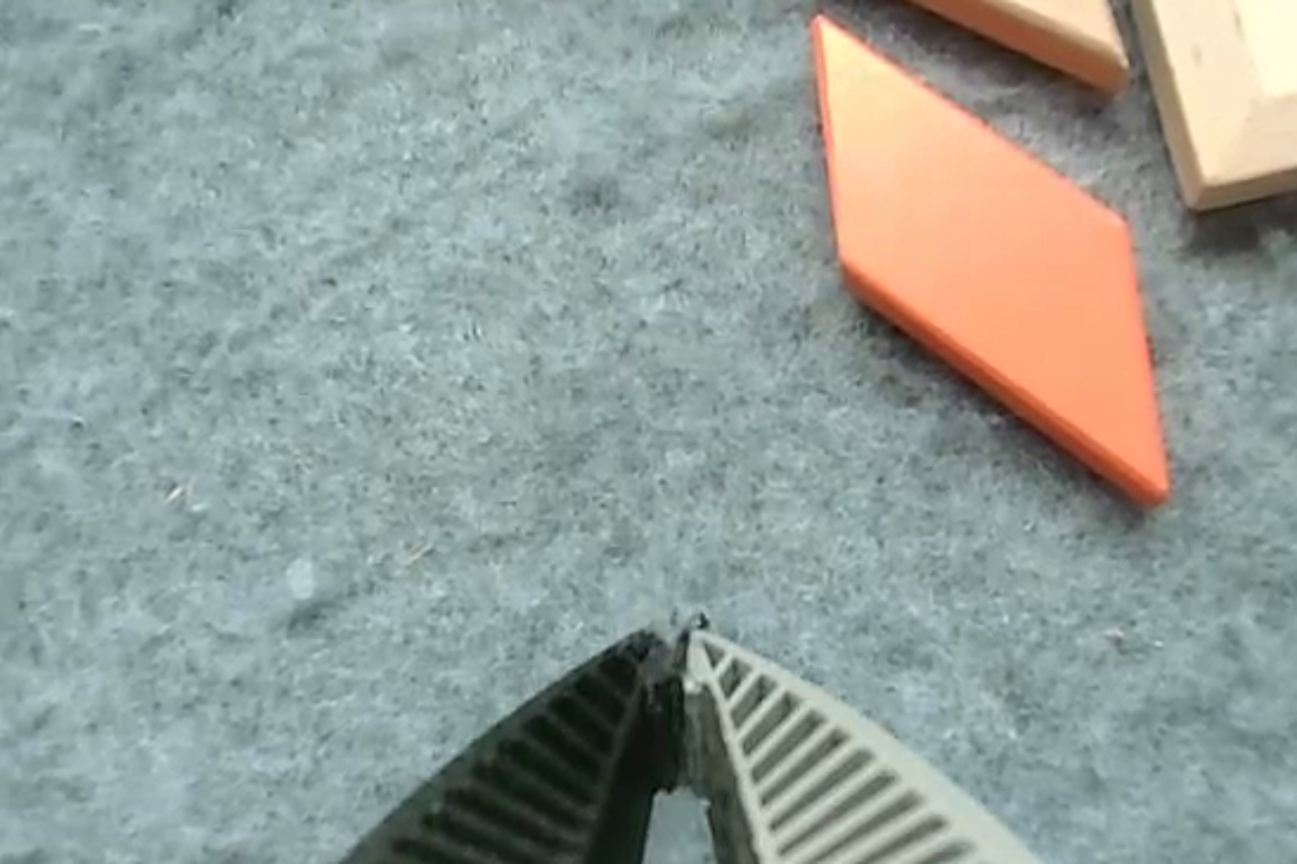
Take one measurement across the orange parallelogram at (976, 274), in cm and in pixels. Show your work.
Actual span ≈ 2.6 cm
Edge pixels: (925, 346), (1053, 170)
Apparent span = √((1053 − 925)² + (346 − 170)²) = 218 px
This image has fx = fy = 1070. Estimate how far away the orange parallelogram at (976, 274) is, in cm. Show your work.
Depth = focal length × actual span / apparent span = 1070 × 2.6 / 218 = 12.8 cm
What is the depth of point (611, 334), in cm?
14.7
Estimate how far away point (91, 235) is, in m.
0.164
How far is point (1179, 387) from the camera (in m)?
0.134
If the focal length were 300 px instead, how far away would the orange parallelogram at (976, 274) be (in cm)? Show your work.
Depth = focal length × actual span / apparent span = 300 × 2.6 / 218 = 3.6 cm
